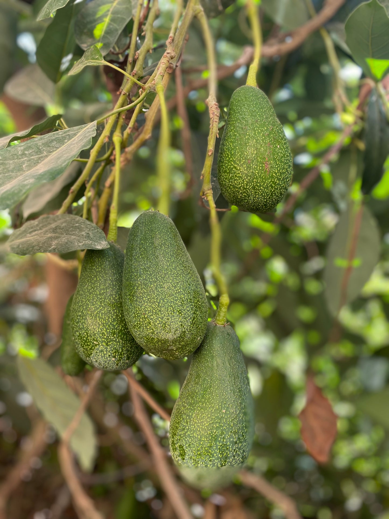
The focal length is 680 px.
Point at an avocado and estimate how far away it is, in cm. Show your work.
Position in the image: (212, 412)
Endpoints: (204, 487), (225, 325)
Size in pixels = sqrt((225 - 204)^2 + (487 - 325)^2) = 163 px
Real size ≈ 11.8 cm
Depth = focal length * real size / size in pixels = 680 * 11.8 / 163 = 49.2 cm
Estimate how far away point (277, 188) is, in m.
0.522
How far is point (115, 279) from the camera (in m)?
0.524
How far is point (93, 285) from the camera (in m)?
0.520
